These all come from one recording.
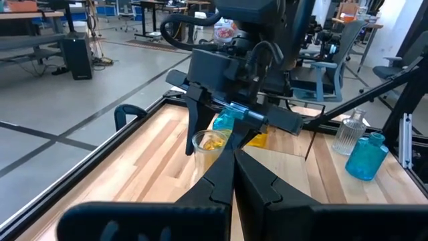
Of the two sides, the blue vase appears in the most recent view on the right.
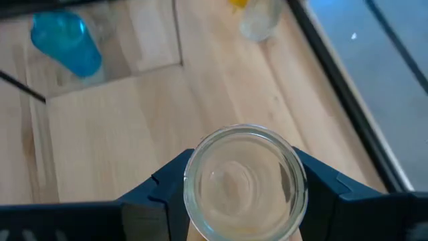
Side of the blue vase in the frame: left.
